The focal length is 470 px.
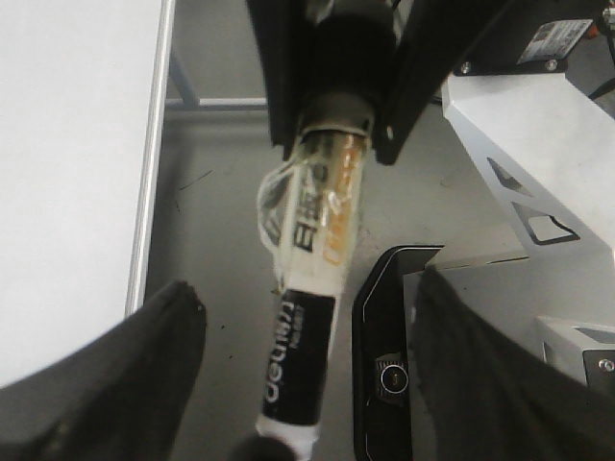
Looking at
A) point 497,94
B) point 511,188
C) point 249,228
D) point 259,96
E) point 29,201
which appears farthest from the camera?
point 259,96

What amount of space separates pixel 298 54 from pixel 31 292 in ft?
1.112

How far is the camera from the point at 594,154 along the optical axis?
423mm

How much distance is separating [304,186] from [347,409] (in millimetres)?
995

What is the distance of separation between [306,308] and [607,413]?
0.058 m

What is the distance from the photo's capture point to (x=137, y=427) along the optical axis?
0.083 m

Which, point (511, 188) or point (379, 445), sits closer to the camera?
point (511, 188)

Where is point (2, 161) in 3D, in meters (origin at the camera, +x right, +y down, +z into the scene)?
(-0.226, -0.035, 0.351)

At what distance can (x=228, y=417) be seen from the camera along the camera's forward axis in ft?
3.305

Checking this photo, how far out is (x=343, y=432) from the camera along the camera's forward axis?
99.2 centimetres

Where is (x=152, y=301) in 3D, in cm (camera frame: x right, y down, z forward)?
(-3.4, 2.0, 10.4)

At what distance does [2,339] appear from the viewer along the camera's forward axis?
0.331 meters

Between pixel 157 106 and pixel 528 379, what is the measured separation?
0.470m

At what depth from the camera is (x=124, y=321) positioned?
9.5cm

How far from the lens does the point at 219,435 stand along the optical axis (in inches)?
39.21

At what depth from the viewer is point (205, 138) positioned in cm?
121.6

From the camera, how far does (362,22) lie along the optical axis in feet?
0.340

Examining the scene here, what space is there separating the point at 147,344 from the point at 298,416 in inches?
1.48

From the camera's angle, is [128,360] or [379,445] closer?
[128,360]

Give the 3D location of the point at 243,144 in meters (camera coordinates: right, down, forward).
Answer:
(-0.166, -0.166, 1.211)

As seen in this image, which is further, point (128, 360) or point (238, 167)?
point (238, 167)

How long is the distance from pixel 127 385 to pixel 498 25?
365mm

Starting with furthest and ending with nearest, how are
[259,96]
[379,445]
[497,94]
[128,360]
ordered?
[259,96], [379,445], [497,94], [128,360]
